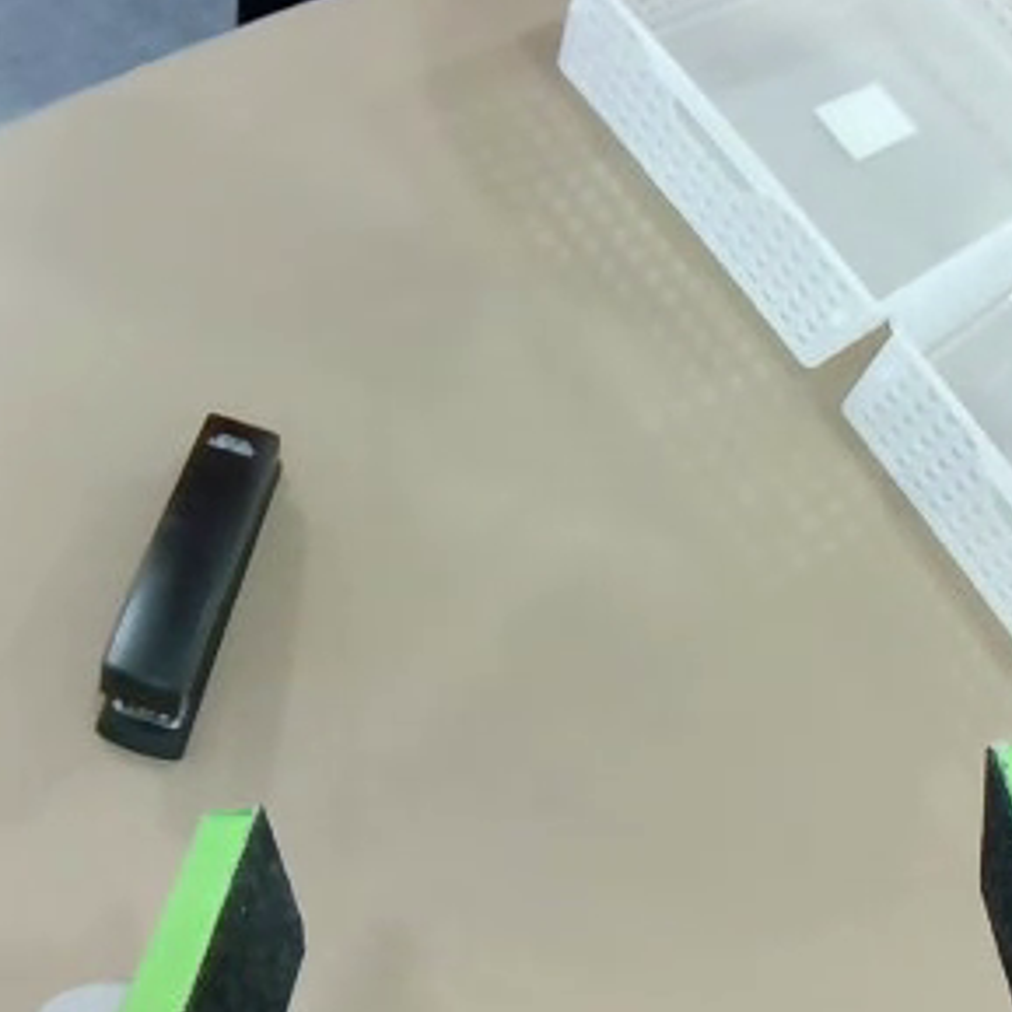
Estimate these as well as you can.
Question: How long do you think the stapler is? A rough figure will do. Tell me briefly.
Answer: 119 millimetres or so.

Question: Width across the stapler, please. A rough figure will do. Answer in a sentence.
Answer: My estimate is 34 millimetres.

Question: How far does the camera sit from the stapler? A rough figure will do. Tell me briefly.
Answer: Approximately 402 millimetres.

